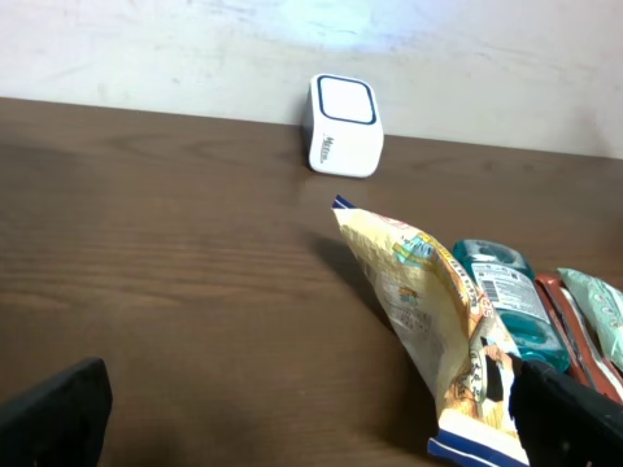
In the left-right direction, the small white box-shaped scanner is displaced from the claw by 3.8 cm to the right.
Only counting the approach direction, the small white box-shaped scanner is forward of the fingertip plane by 43.7 cm.
